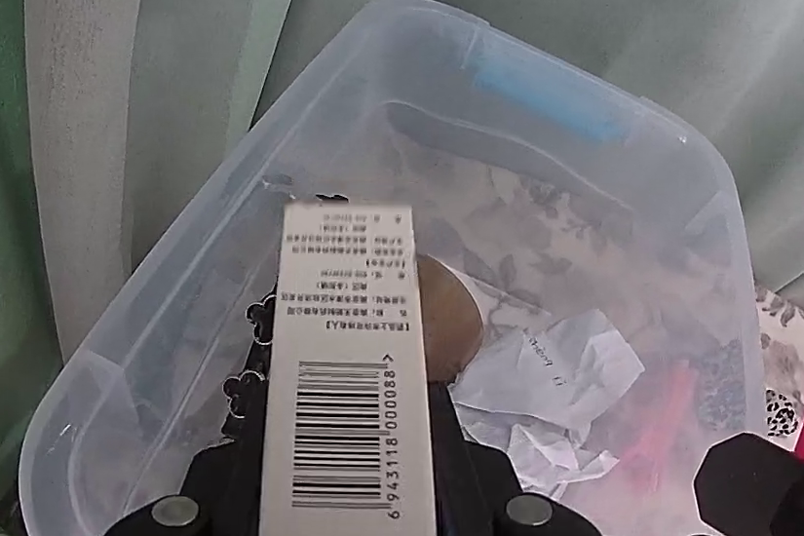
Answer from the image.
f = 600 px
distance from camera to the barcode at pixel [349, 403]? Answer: 8.5 cm or so.
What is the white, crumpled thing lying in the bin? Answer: It is a crumpled piece of paper.
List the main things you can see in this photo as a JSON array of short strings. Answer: ["white printed box", "clear plastic bin", "crumpled white paper", "brown rounded object", "black gripper", "pale green curtain", "floral fabric"]
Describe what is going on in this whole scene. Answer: A black gripper is holding a narrow white box with printed text over a translucent plastic bin. Inside the bin are some crumpled white paper and a brown rounded object. Pale green, curtain-like fabric hangs behind the bin, and a floral patterned fabric shows through its clear side.
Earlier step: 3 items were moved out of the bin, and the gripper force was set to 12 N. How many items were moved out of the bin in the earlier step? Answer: 3 items
